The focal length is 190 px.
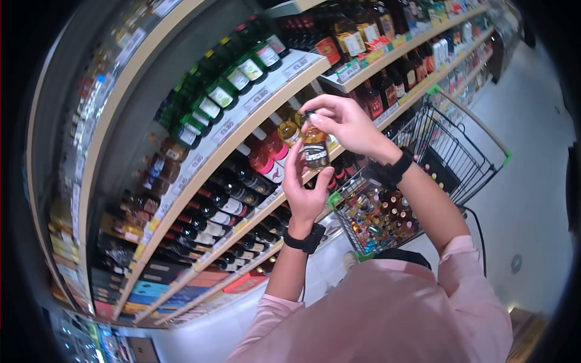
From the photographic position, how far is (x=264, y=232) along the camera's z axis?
1.080 m

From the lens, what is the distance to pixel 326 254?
5.297 ft

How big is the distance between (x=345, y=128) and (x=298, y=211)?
0.164 metres

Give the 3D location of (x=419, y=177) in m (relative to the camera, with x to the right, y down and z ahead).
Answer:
(0.187, -0.019, 0.244)

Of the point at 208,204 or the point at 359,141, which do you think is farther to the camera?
the point at 208,204

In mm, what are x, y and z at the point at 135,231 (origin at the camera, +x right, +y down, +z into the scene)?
(-932, 240, 751)

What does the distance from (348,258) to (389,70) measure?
131.3 cm

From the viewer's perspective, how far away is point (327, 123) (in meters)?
0.273

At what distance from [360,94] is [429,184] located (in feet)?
1.878

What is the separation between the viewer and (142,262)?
0.713 metres

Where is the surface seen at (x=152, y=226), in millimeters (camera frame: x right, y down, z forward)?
(-628, 159, 617)

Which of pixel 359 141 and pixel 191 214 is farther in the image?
pixel 191 214

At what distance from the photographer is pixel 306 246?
1.233ft

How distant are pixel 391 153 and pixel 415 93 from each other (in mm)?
796

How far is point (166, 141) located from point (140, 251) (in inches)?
22.94

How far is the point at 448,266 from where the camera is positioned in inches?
8.37

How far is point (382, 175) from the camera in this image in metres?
0.282

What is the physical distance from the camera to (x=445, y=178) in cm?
76.1

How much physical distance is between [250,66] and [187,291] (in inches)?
70.41

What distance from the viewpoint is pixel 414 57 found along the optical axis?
59.6cm
